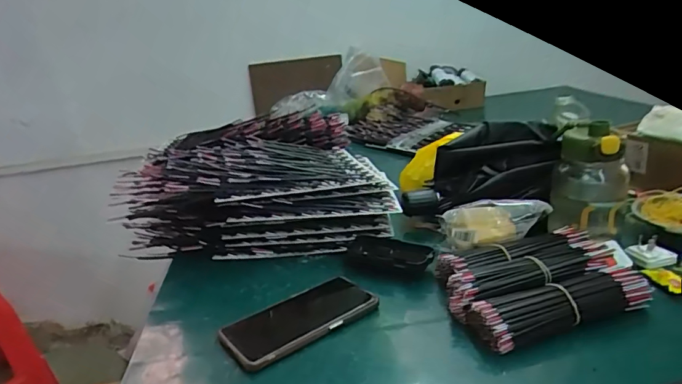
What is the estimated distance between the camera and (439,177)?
2.216 ft

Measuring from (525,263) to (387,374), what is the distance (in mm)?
200

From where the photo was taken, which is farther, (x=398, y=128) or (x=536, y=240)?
(x=398, y=128)

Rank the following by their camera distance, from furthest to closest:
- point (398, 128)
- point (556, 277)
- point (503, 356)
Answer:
1. point (398, 128)
2. point (556, 277)
3. point (503, 356)

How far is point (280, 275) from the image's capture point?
1.924 ft

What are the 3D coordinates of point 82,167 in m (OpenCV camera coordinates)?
(-0.783, -0.074, 1.378)

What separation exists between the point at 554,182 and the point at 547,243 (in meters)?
0.091

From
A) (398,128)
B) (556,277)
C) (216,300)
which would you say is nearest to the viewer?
(556,277)

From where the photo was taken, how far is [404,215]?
0.677 metres

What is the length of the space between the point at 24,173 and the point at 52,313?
19.99 inches

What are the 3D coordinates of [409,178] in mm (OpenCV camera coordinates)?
(112, -22, 743)

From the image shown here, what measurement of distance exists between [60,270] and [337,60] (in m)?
1.184

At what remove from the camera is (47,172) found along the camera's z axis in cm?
140.7

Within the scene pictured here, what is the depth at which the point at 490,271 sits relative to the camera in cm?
48.3

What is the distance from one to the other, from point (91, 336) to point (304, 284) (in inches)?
55.55

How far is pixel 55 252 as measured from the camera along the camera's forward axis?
1.545 metres

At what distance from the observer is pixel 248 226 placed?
624 mm

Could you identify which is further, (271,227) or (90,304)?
(90,304)

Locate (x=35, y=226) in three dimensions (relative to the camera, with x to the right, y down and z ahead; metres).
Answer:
(-1.006, 0.112, 1.495)

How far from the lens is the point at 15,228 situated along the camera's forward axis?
1.498 meters

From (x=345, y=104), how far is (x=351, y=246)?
2.476 feet

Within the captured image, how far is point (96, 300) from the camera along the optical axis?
5.237 ft

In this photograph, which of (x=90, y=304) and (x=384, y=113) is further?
(x=90, y=304)
